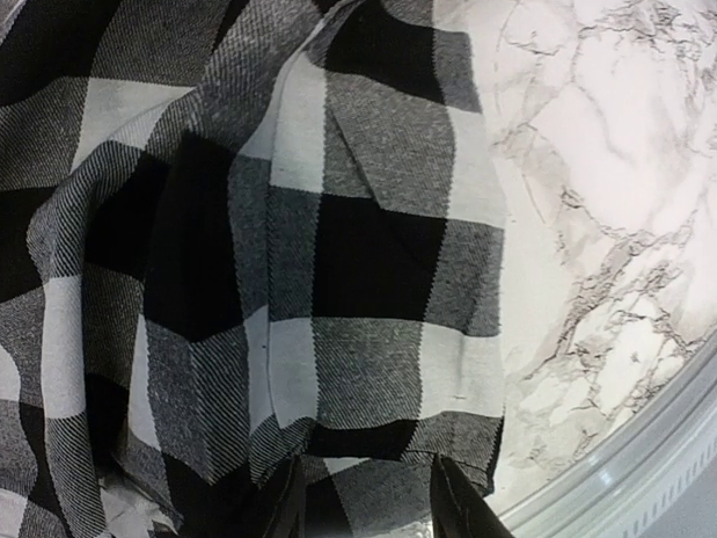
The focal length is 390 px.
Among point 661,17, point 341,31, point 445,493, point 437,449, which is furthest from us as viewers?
point 661,17

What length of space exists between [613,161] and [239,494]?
20.1cm

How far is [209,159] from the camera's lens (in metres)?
0.08

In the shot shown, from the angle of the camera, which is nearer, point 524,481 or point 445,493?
point 445,493

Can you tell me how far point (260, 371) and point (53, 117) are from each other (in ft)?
0.37

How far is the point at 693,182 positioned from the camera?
172 millimetres

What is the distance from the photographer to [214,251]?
0.08 m

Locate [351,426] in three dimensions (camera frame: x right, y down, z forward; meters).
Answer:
(-0.003, 0.054, 0.128)

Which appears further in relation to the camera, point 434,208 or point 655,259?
point 655,259

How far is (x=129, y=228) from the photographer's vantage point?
0.334 feet

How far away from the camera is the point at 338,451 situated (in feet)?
0.43

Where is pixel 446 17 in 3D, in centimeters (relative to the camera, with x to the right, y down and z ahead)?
(3.4, -9.7, 12.7)

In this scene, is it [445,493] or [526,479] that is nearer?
[445,493]

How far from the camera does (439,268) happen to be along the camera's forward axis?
0.401 feet

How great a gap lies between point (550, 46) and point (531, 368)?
0.479 ft

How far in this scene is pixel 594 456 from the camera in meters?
0.17

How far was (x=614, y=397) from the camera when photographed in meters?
0.17

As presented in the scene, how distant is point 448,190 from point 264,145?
2.12 inches

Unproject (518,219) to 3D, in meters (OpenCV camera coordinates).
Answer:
(0.063, -0.020, 0.146)

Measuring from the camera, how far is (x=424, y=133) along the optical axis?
10.7 cm

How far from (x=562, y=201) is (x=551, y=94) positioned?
48mm

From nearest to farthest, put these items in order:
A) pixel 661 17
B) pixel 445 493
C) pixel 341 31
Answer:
pixel 445 493
pixel 341 31
pixel 661 17

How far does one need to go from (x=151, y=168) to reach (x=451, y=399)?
0.13 m
